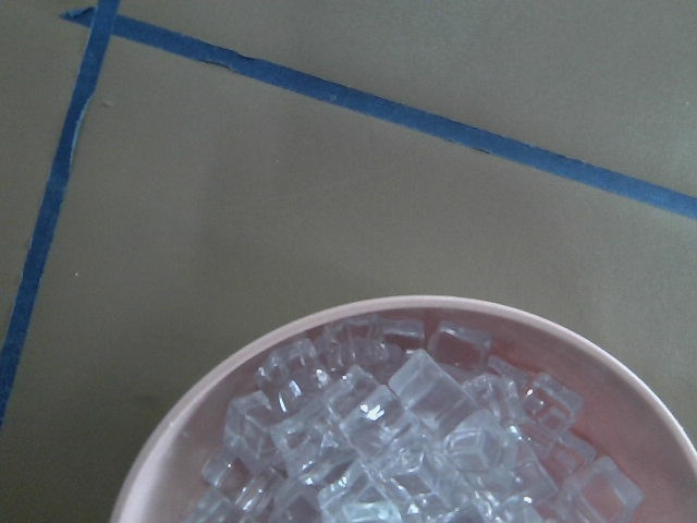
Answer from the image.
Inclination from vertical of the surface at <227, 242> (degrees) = 90
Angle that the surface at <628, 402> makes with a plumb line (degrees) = 9
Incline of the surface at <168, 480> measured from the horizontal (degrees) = 81
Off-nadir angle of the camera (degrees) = 4
